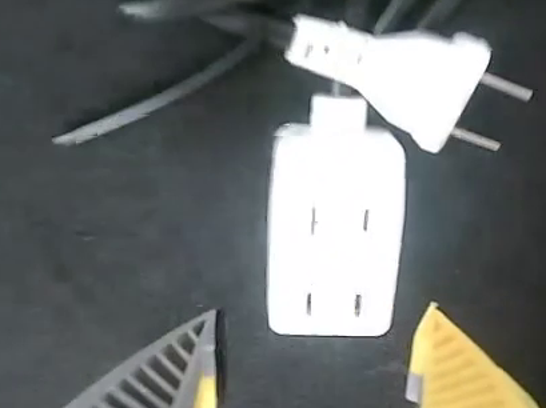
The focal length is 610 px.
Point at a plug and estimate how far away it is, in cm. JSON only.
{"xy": [338, 168], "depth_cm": 13.3}
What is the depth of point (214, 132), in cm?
14.6
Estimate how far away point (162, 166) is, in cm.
15.0
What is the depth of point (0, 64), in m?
0.14
